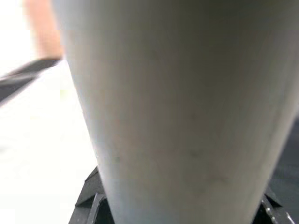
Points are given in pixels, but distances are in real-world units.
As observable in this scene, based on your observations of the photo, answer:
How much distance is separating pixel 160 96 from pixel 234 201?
0.132ft

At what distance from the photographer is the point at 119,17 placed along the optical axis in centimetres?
3.6

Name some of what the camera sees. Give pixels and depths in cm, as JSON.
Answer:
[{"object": "leg", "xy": [187, 112], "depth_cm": 4.1}]

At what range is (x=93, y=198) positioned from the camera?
0.210 ft

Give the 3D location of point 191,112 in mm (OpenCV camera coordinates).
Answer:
(9, 0, 41)

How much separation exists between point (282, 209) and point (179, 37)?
0.064 m

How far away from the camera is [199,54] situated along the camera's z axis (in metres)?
0.036

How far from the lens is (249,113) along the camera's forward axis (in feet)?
0.136

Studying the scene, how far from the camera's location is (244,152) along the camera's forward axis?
1.83 inches

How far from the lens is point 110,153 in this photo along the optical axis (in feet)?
0.176

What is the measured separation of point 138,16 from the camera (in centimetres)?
3.5

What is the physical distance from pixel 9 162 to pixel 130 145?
30.9 cm

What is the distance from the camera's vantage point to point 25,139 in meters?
0.316

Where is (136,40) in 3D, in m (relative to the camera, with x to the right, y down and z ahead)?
(-0.003, -0.014, 0.037)
